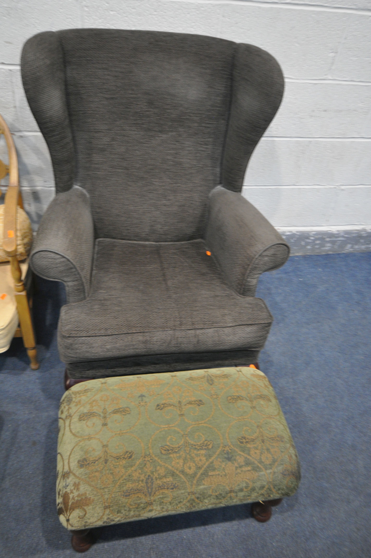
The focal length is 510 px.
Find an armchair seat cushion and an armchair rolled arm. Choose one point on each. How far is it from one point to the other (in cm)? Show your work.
Armchair seat cushion: pixel (158, 306), depth ≈ 139.5 cm
Armchair rolled arm: pixel (66, 243), depth ≈ 133.8 cm
Difference in the image plane ≈ 29.1 cm
Depth difference = 139.5 - 133.8 = 5.7 cm
Straight-line distance = sqrt(difference in the image plane^2 + depth difference^2) = sqrt(29.1^2 + 5.7^2) = 29.7 cm
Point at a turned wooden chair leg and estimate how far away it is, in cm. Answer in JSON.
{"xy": [24, 314], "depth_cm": 150.4}
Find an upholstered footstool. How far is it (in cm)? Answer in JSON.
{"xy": [170, 447], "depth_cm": 114.4}
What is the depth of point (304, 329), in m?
1.90
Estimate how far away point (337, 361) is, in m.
1.77
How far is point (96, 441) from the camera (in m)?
1.15
